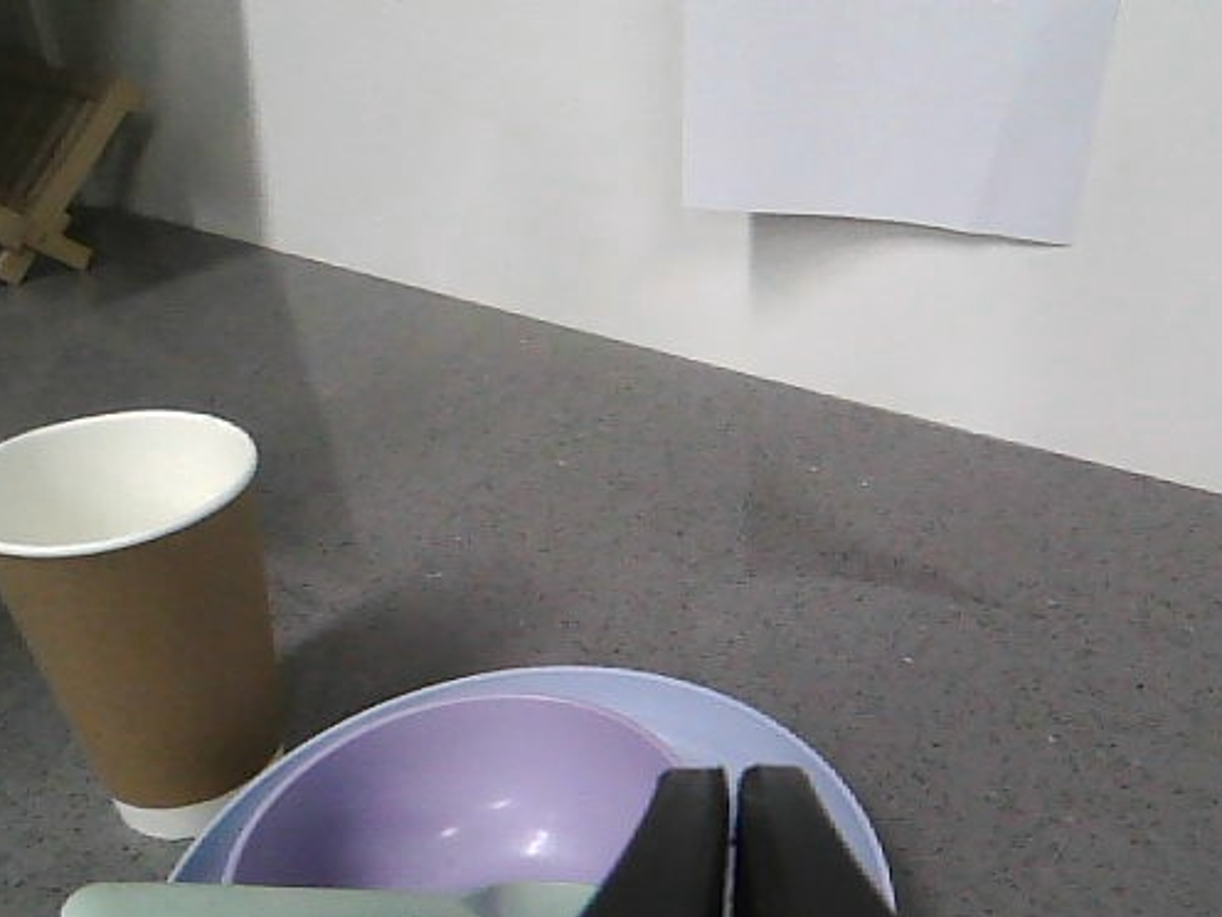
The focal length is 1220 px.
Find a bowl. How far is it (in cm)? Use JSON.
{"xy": [459, 794], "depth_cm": 41.6}
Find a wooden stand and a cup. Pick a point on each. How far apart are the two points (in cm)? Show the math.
Wooden stand: pixel (33, 124), depth ≈ 92.2 cm
Cup: pixel (114, 511), depth ≈ 42.6 cm
Gap across the image ≈ 43.3 cm
Depth gap = 92.2 - 42.6 = 49.6 cm
Straight-line distance = √(gap across the image² + depth gap²) = √(43.3² + 49.6²) = 65.8 cm
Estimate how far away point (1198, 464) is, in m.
0.647
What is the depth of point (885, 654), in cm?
52.9
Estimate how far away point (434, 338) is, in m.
0.815
